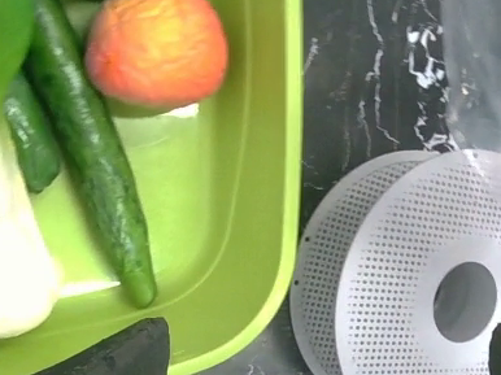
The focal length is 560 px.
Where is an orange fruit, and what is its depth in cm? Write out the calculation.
Location: (156, 49)
Endpoints: (90, 30), (227, 57)
Size in pixels = √((227 - 90)² + (57 - 30)²) = 140 px
True size ≈ 6.4 cm
Depth = focal length · true size / size in pixels = 560 · 6.4 / 140 = 25.6 cm
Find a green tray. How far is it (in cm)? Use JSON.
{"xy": [213, 151], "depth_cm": 33.1}
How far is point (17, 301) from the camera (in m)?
0.26
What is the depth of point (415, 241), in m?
0.34
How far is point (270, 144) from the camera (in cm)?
29.0
